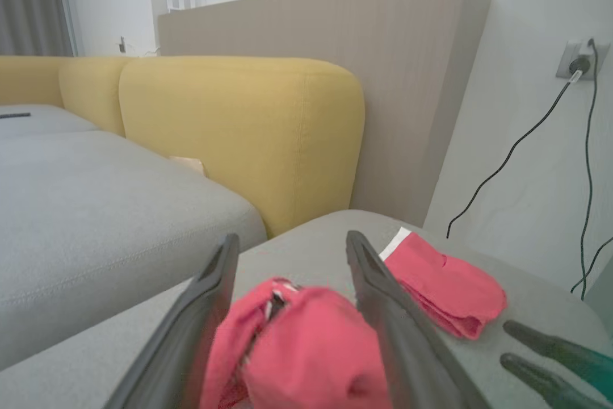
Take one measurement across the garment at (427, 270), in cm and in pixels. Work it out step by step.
True size ~ 15.8 cm
Opposite edges: (391, 241), (489, 320)
Size in the image = sqrt((489 - 391)**2 + (320 - 241)**2) = 126 px
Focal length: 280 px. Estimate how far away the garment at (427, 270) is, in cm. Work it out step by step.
Distance = focal length * true size / size in the image = 280 * 15.8 / 126 = 35.1 cm
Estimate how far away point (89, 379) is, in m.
0.254
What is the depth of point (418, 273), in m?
0.354
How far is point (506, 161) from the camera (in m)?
0.823
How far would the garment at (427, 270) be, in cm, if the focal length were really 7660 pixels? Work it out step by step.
Distance = focal length * true size / size in the image = 7660 * 15.8 / 126 = 960.5 cm
